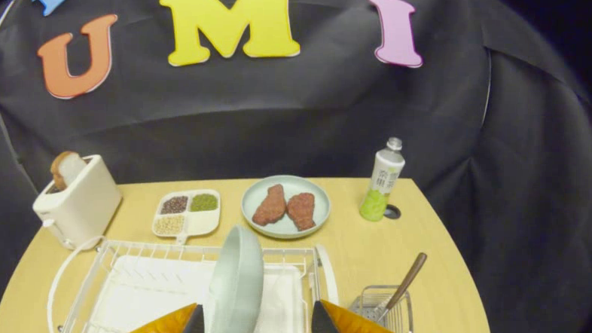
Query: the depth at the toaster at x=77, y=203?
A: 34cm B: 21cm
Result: A
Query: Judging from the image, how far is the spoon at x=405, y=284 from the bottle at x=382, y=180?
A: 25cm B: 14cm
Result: A
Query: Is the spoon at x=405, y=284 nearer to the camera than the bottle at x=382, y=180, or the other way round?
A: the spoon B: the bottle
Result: A
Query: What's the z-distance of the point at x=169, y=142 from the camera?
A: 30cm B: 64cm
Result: B
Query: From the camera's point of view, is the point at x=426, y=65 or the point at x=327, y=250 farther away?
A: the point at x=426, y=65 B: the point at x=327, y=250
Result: A
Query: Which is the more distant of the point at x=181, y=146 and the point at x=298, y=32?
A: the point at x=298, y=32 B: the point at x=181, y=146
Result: B
